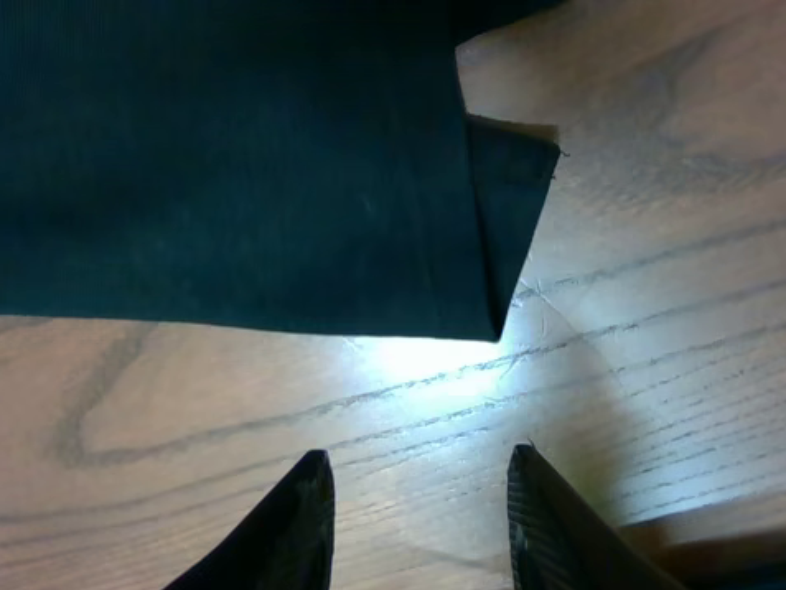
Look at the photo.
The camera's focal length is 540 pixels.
The forward offset of the navy garment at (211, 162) from the gripper's fingertips along the gripper's axis is 8 cm.
Seen from the wrist camera, the navy garment is offset from the fingertips by 6 cm left.
For the arm to point straight at the navy garment, its up/down shift in the gripper's own frame is 4 cm up.
